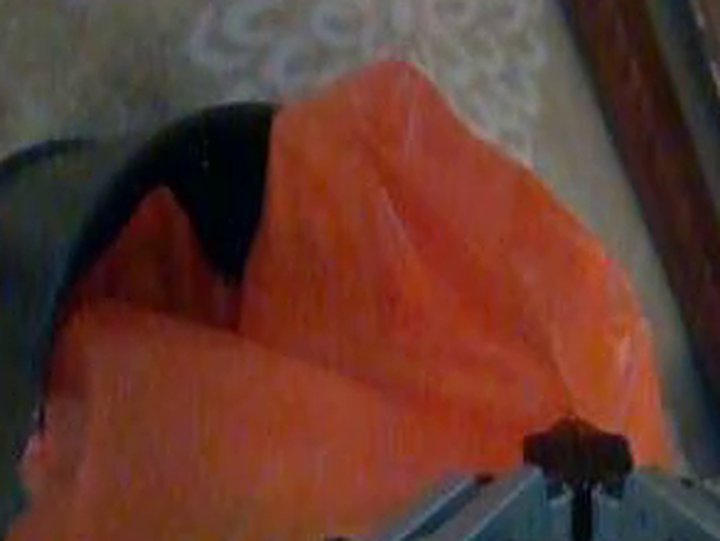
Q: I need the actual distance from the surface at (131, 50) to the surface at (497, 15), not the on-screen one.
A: It comes to 40.5 cm.
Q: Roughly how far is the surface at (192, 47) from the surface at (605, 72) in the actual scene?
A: They're about 45.8 cm apart.
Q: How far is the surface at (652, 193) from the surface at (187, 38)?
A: It's about 55.5 cm.
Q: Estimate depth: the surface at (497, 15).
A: 88.7 cm from the camera.
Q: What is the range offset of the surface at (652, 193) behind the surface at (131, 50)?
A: I'd say 26.7 cm.
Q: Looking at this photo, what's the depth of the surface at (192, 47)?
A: It's roughly 69.5 cm from the lens.
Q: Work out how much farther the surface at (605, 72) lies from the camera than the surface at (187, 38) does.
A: 19.2 cm farther.
